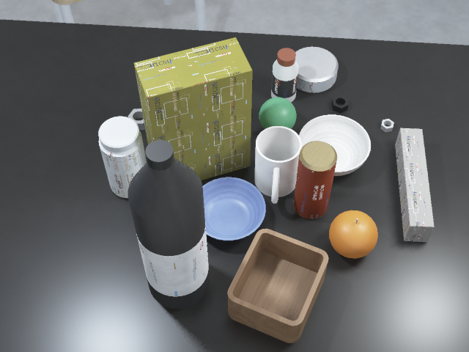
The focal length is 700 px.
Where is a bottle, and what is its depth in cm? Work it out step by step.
Position in the image: (171, 227)
Endpoints: (134, 227), (205, 221)
Apparent span = sqrt((205 - 134)**2 + (227 - 221)**2) = 71 px
Actual span ~ 8.4 cm
Distance from the camera = focal length * actual span / apparent span = 700 * 8.4 / 71 = 82.8 cm
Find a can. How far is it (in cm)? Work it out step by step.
Position in the image: (316, 70)
Endpoints: (298, 70), (337, 70)
Apparent span = 337 - 298 = 39 px
Actual span ~ 6.7 cm
Distance from the camera = focal length * actual span / apparent span = 700 * 6.7 / 39 = 120.3 cm
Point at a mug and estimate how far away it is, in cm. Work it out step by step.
Position in the image: (276, 171)
Endpoints: (275, 202), (279, 126)
Apparent span = sqrt((279 - 275)**2 + (202 - 126)**2) = 76 px
Actual span ~ 11.7 cm
Distance from the camera = focal length * actual span / apparent span = 700 * 11.7 / 76 = 107.8 cm
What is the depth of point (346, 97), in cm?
118.7
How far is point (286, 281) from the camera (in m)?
1.001
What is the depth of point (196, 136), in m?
1.012
